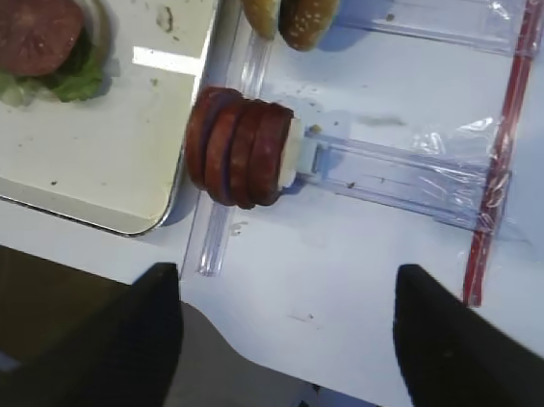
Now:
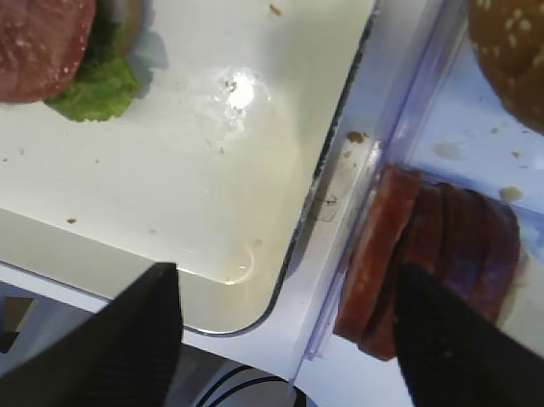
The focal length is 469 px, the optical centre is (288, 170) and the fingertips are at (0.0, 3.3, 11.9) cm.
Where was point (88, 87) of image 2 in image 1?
[73, 78]
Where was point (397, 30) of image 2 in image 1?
[239, 45]
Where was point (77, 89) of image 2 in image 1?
[67, 79]
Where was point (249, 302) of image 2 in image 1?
[158, 215]
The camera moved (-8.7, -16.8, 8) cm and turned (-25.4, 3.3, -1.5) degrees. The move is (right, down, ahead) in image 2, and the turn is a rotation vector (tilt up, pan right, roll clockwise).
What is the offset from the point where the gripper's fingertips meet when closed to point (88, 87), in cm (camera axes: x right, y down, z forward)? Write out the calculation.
Same point in image 1: (73, 78)
Lens distortion: small
Corrected for the turn = (73, 78) rotated by (25.4, -3.3, 1.5) degrees = (-9, -194)
Parallax in y = -194 − 87 = -281 px
Pixels from centre = -194 − 170 = -364 px
Depth = (focal length × move down − pixels from centre × move ahead) / parallax = (469 × (-16.8) − (-364) × 8) / (-281) = (-7879.2 − (-2912)) / (-281) = -4967.2 / (-281) = 17.7 cm
Right of the camera = (x − centre x) × depth / focal length = (88 − 288) × 17.7 / 469 = -7.5 cm
Down from the camera = (y − centre y) × depth / focal length = (87 − 170) × 17.7 / 469 = -3.1 cm
From the fingertips = (right, down, depth) − fingertips = (-7.5, -3.1, 17.7) − (0.0, 3.3, 11.9) = (-7.5, -6.4, 5.8) cm
Would closing now pinch that exact spot? no
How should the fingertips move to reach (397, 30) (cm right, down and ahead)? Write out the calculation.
Same point in image 1: (239, 45)
Lens distortion: small
Corrected for the turn = (239, 45) rotated by (25.4, -3.3, 1.5) degrees = (201, -233)
Parallax in y = -233 − 30 = -263 px
Pixels from centre = -233 − 170 = -403 px
Depth = (focal length × move down − pixels from centre × move ahead) / parallax = (469 × (-16.8) − (-403) × 8) / (-263) = (-7879.2 − (-3224)) / (-263) = -4655.2 / (-263) = 17.7 cm
Right of the camera = (x − centre x) × depth / focal length = (397 − 288) × 17.7 / 469 = 4.1 cm
Down from the camera = (y − centre y) × depth / focal length = (30 − 170) × 17.7 / 469 = -5.3 cm
From the fingertips = (right, down, depth) − fingertips = (4.1, -5.3, 17.7) − (0.0, 3.3, 11.9) = (4.1, -8.6, 5.8) cm
Would closing now pinch that exact spot? no
